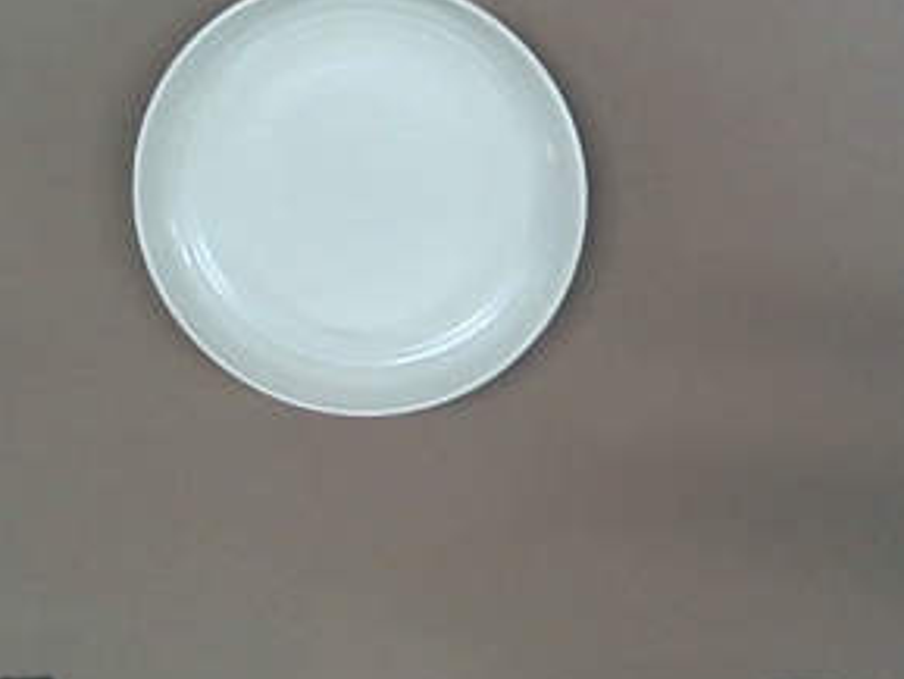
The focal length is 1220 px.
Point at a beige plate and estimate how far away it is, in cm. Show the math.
Pixel: (361, 195)
Opposite edges: (132, 194), (586, 194)
Size in the image = 586 - 132 = 454 px
Physical size: about 19.9 cm
Depth = focal length * physical size / size in the image = 1220 * 19.9 / 454 = 53.5 cm
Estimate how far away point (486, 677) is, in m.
0.621
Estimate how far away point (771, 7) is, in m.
0.536
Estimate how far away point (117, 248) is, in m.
0.563
